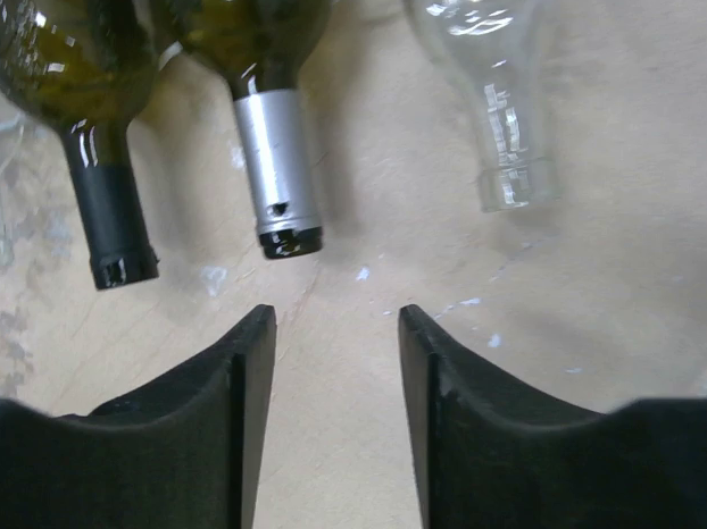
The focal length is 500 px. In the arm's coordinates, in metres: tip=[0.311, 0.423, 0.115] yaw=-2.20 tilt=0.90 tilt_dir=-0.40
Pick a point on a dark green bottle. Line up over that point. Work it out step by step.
Dark green bottle: pixel (66, 49)
Going straight down, the gripper lands at: (394, 289)
Offset right in the image ≈ -0.130 m
Offset up in the image ≈ 0.106 m
Image right, in the arm's axes = (cos(yaw), sin(yaw)) = (cos(-2.20), sin(-2.20)) = (-0.589, -0.808)
Image up, in the arm's axes = (-sin(yaw), cos(yaw)) = (0.808, -0.589)
Move = offset right · image right + offset up · image up = -0.130 · (-0.589, -0.808) + 0.106 · (0.808, -0.589) = (0.162, 0.043) m
Goal = tip + move = (0.311, 0.423) + (0.162, 0.043) = (0.473, 0.466) m
Distance to move = √(0.162² + 0.043²) = 0.168 m
Lined up before moving (within 0.02 m)? 0.168 ≥ 0.02, so no
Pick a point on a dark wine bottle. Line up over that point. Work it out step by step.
Dark wine bottle: pixel (247, 26)
Going straight down, the gripper lands at: (394, 289)
Offset right in the image ≈ -0.047 m
Offset up in the image ≈ 0.107 m
Image right, in the arm's axes = (cos(yaw), sin(yaw)) = (cos(-2.20), sin(-2.20)) = (-0.589, -0.808)
Image up, in the arm's axes = (-sin(yaw), cos(yaw)) = (0.808, -0.589)
Move = offset right · image right + offset up · image up = -0.047 · (-0.589, -0.808) + 0.107 · (0.808, -0.589) = (0.114, -0.025) m
Goal = tip + move = (0.311, 0.423) + (0.114, -0.025) = (0.425, 0.398) m
Distance to move = √(0.114² + (-0.025)²) = 0.117 m
Lined up before moving (within 0.02 m)? 0.117 ≥ 0.02, so no
